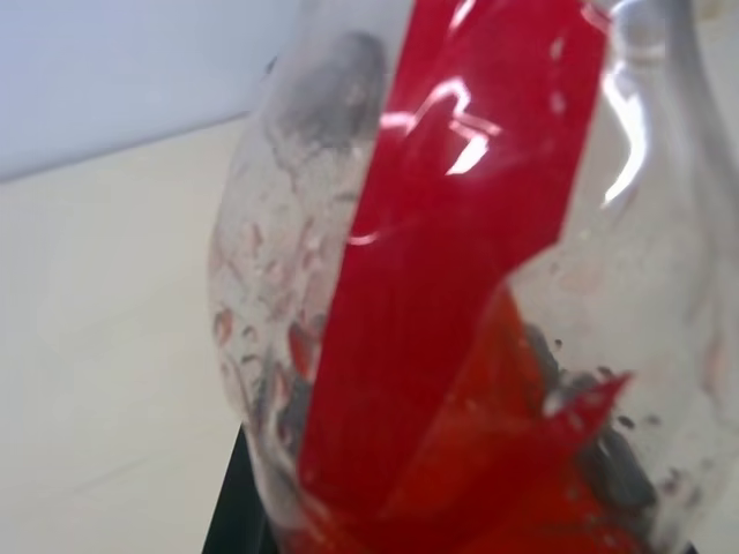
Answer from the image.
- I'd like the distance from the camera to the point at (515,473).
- Approximately 7.0 centimeters.
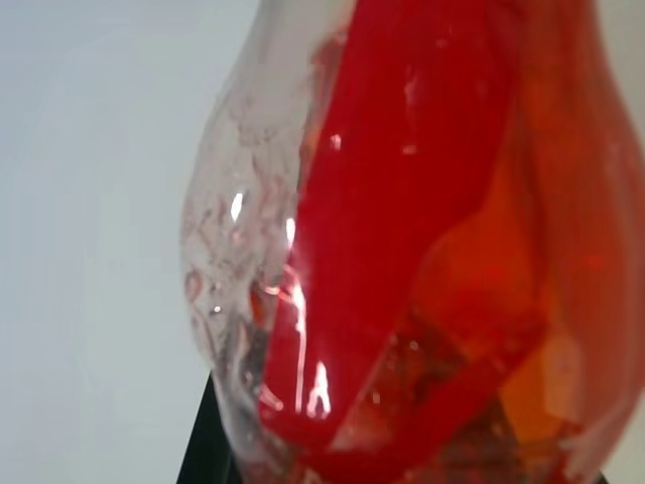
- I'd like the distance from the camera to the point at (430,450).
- Approximately 6.8 centimeters.
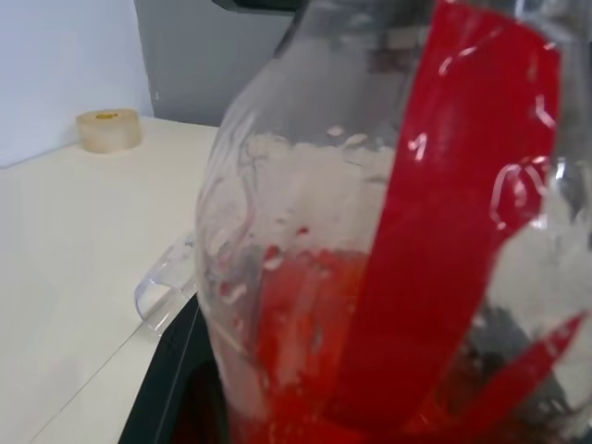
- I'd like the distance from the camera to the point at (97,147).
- Approximately 62.0 centimeters.
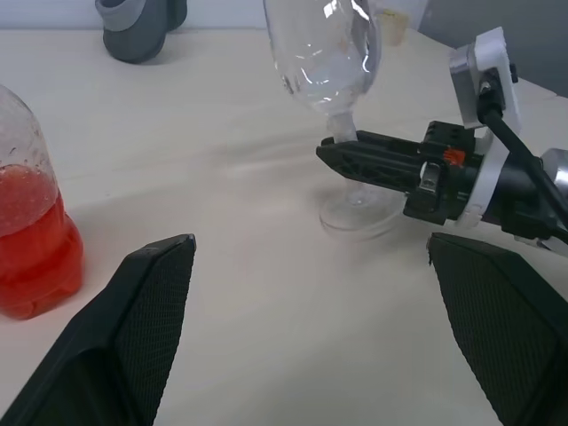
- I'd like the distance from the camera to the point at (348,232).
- Approximately 26.9 centimeters.
